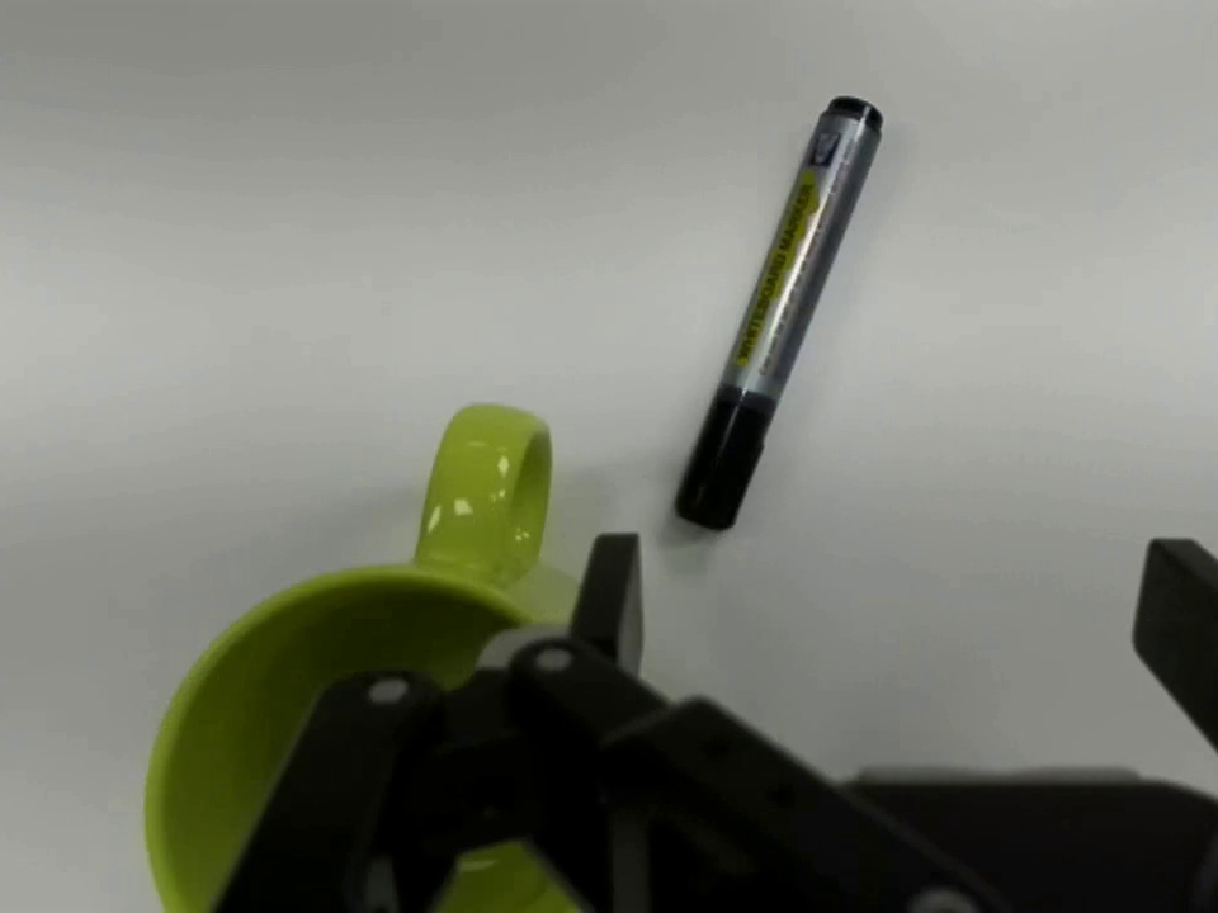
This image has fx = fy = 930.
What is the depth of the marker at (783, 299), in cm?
26.4
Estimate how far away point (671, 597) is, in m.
0.266
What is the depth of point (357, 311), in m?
0.264
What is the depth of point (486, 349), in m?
0.266
